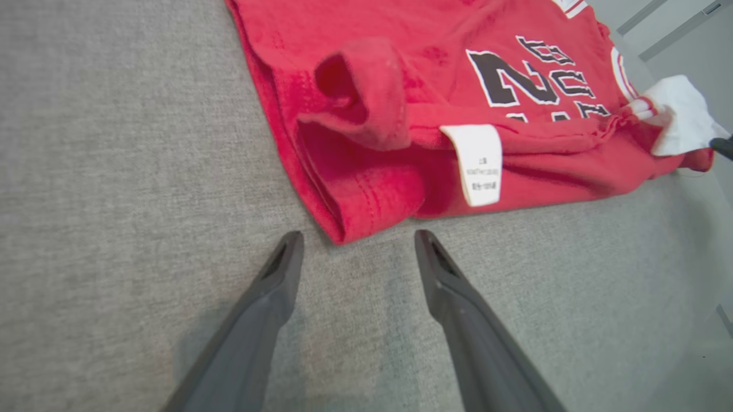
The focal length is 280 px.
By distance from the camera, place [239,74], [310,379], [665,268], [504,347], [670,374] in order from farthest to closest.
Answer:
[665,268] → [670,374] → [239,74] → [310,379] → [504,347]

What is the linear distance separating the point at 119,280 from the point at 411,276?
3.86 inches

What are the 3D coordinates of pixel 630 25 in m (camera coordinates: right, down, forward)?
(0.914, -0.599, 0.915)

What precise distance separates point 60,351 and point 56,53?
0.099m

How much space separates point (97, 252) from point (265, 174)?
0.055 meters

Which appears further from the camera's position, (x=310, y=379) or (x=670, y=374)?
(x=670, y=374)

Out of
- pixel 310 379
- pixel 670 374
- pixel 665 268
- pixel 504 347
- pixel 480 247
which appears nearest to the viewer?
pixel 504 347

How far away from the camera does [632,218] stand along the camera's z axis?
21.4 centimetres

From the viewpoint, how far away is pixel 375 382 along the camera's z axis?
0.328 ft

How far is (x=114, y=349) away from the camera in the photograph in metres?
0.074

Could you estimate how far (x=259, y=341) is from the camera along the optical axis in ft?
0.212

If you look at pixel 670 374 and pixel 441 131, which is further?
pixel 670 374

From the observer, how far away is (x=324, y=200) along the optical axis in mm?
104

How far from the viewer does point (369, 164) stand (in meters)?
0.105

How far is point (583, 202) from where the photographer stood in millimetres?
187

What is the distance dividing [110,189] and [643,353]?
29.5cm

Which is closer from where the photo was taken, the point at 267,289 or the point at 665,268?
the point at 267,289

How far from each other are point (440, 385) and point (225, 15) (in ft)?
0.605

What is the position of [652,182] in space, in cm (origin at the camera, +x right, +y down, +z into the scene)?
(27.0, -1.5, 25.4)

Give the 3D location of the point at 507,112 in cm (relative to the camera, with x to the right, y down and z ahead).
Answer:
(8.7, -5.3, 17.2)

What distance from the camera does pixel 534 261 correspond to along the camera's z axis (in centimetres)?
15.1

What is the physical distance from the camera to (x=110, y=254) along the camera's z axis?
0.080m

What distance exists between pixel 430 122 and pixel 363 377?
0.093 metres
